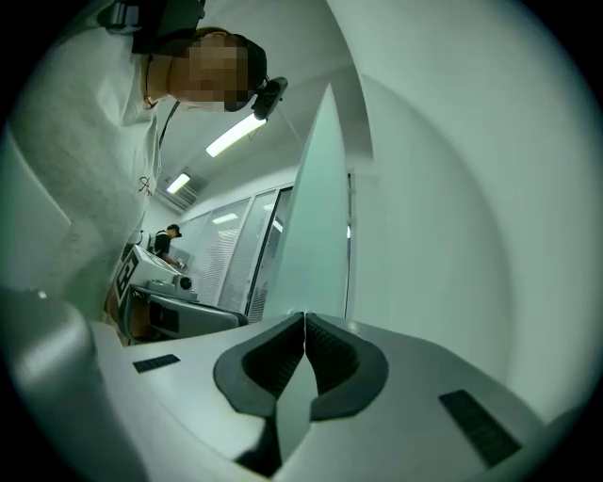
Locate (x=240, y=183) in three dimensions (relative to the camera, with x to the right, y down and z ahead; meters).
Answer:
(-1.096, -1.022, 2.304)

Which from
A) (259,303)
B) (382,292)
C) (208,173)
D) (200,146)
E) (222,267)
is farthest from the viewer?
(208,173)

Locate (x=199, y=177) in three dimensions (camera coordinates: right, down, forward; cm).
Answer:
(-293.3, -179.9, 332.3)

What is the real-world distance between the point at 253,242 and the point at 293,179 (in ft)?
2.845

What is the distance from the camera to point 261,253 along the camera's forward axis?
1340mm

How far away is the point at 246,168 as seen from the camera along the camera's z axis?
2.534 m

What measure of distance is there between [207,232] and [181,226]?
195.7 cm

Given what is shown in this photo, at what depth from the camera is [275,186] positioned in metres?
1.717

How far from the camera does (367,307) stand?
74.0cm

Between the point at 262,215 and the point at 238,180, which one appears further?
the point at 238,180

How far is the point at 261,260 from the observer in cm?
131.2

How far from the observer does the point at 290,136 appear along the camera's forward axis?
222.7 centimetres

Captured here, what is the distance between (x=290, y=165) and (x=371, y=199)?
126.6 centimetres

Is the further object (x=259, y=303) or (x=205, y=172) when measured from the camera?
(x=205, y=172)

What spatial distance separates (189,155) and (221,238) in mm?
2594

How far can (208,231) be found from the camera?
2119 mm

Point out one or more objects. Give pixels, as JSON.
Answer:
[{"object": "bench", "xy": [203, 317]}]

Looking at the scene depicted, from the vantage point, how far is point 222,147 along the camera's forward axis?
161.9 cm
